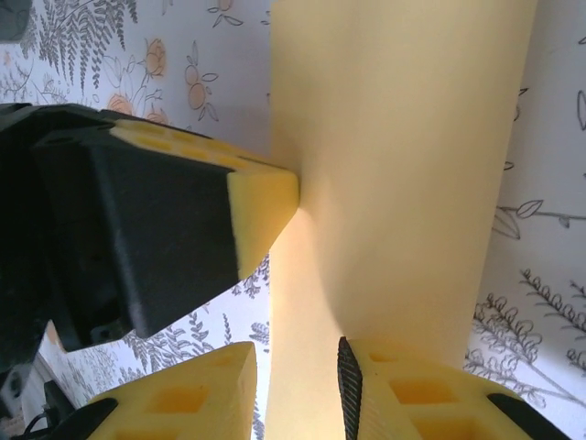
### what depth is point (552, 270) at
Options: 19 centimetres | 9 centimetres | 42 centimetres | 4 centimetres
9 centimetres

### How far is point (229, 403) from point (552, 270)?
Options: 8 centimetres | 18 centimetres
8 centimetres

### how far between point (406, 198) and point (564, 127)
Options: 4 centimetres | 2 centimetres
4 centimetres

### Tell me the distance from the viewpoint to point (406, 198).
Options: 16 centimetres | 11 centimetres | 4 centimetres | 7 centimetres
11 centimetres

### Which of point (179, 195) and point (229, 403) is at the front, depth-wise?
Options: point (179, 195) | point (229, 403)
point (229, 403)

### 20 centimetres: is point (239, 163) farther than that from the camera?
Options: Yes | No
No

